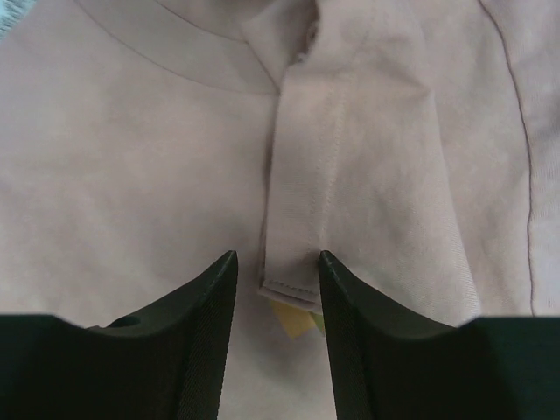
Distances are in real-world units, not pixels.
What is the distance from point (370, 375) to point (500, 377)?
0.035 meters

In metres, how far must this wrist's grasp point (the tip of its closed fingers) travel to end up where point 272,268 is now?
0.007

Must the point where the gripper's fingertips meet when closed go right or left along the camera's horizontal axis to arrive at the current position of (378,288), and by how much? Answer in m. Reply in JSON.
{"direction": "right", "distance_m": 0.043}

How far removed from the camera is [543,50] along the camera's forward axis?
0.142 m

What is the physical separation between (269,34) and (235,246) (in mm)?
93

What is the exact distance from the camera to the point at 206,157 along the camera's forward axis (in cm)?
15.2

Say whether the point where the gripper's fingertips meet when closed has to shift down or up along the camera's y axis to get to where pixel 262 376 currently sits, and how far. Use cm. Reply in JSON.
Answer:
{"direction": "down", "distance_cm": 5.7}

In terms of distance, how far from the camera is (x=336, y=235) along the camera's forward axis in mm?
148

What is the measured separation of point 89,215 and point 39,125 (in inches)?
1.82

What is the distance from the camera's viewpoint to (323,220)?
148mm

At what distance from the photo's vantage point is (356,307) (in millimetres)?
85

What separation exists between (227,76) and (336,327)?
112mm

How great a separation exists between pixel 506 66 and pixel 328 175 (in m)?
0.088

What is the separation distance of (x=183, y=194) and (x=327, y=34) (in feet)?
0.296

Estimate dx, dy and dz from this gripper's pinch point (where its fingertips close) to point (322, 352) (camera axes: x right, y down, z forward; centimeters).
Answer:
(2.1, 4.5, 0.9)

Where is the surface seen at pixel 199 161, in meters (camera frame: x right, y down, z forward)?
(-0.036, -0.023, 0.153)

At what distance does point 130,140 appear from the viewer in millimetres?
153

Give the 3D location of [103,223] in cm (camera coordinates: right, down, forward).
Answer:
(-8.1, 0.4, 15.7)

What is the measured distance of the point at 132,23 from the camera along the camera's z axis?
0.149 meters

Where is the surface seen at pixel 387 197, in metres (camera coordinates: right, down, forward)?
(0.045, -0.007, 0.143)

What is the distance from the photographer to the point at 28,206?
158mm

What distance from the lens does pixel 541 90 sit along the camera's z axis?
0.471 feet
